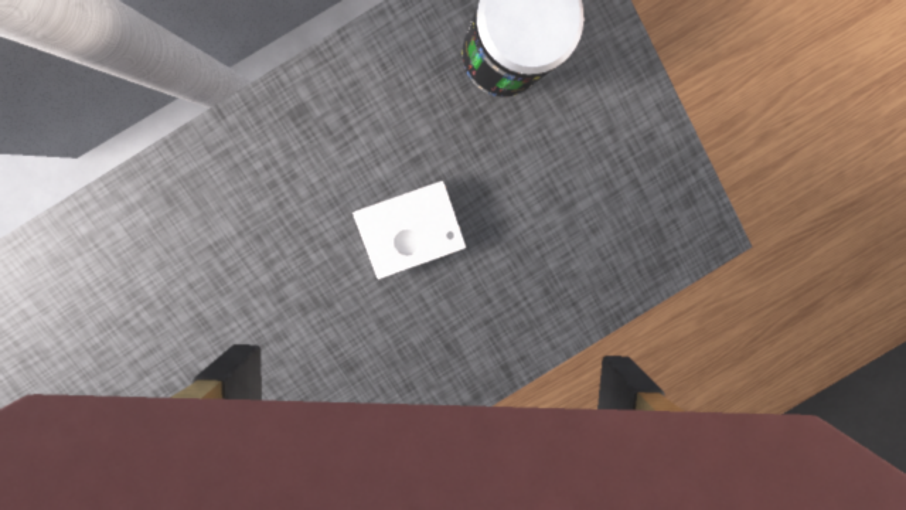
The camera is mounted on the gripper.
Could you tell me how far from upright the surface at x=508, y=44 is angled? 90 degrees
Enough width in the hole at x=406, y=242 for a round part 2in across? No
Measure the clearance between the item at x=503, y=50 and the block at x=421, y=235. 3in
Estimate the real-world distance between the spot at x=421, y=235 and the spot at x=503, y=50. 7in
